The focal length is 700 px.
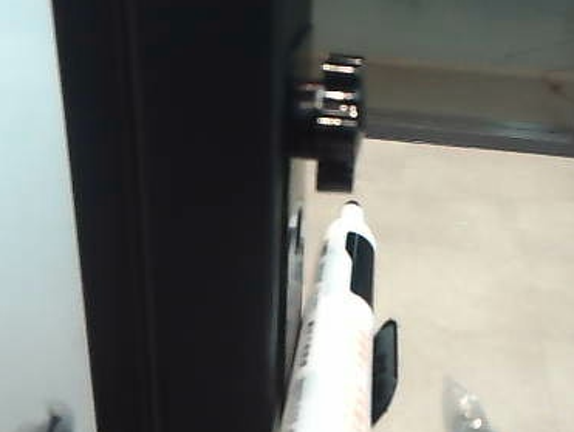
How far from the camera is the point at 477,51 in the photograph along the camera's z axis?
200.0 cm

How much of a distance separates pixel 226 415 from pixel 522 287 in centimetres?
156.9

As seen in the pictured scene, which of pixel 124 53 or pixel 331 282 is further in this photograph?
pixel 331 282

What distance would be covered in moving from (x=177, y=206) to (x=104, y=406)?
0.06 metres

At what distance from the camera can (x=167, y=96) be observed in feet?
0.31

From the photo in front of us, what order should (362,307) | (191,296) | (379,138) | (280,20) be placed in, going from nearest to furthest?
(280,20), (191,296), (362,307), (379,138)

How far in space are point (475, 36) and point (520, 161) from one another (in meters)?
0.43

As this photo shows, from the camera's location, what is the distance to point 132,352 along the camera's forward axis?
128mm

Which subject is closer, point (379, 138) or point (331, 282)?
point (331, 282)

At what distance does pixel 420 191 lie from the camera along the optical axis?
1.96 metres

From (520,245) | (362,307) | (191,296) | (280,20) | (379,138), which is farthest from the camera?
(379,138)

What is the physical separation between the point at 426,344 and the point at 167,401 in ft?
4.39

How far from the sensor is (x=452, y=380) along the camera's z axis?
1.33m

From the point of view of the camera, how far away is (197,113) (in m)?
0.09

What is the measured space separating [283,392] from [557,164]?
2.21m

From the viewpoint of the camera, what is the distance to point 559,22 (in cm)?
193.3

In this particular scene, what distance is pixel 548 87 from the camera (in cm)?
203.5

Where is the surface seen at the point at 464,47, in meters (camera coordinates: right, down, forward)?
(0.519, -0.492, 1.998)

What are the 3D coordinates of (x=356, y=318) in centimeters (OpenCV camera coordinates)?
(1.4, 2.0, 14.0)

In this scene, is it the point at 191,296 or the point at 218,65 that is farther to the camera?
the point at 191,296

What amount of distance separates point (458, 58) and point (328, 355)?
2014mm

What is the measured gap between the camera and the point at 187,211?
10.2cm

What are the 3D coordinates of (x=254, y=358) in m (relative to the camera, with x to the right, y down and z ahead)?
(-0.005, 0.023, 0.115)
